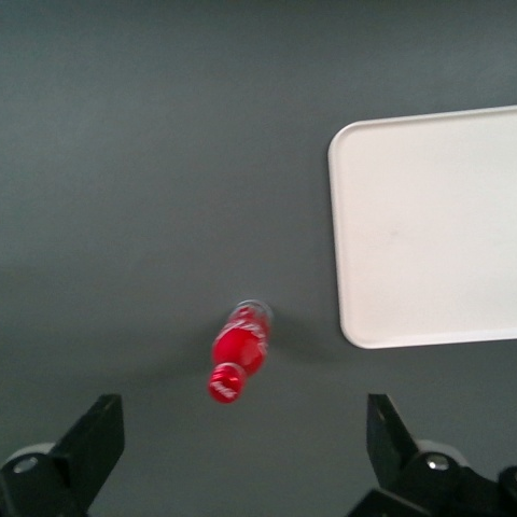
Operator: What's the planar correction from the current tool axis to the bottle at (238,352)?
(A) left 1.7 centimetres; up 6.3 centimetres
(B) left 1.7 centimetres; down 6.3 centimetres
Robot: B
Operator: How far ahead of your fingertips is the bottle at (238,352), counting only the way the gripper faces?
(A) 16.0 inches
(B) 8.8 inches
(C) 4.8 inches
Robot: B
